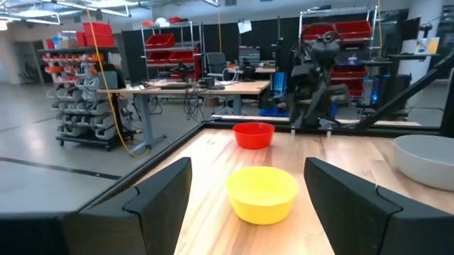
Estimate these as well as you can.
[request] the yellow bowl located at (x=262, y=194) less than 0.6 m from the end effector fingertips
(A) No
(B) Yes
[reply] B
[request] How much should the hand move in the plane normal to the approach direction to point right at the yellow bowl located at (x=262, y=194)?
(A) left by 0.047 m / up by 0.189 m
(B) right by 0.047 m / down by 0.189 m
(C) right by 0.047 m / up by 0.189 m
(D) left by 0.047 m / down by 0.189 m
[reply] B
